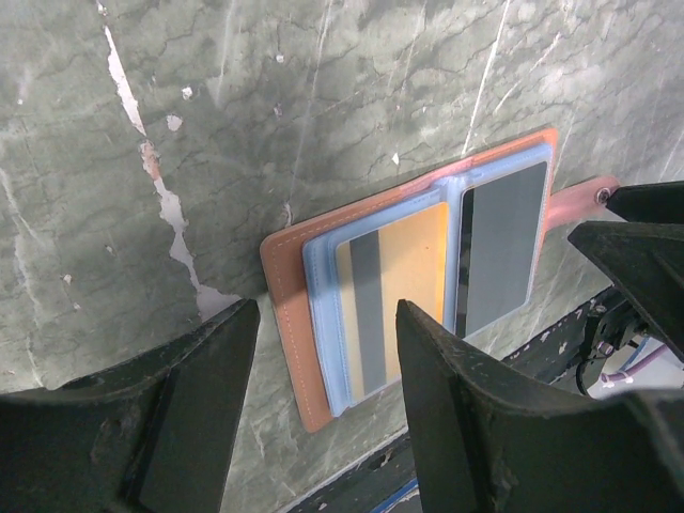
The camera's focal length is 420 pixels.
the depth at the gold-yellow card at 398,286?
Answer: Its depth is about 17.4 cm.
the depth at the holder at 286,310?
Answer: Its depth is about 15.7 cm.
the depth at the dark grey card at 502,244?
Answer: Its depth is about 20.3 cm.
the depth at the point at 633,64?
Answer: Its depth is about 22.1 cm.
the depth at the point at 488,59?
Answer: Its depth is about 16.5 cm.
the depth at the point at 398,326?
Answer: Its depth is about 15.2 cm.
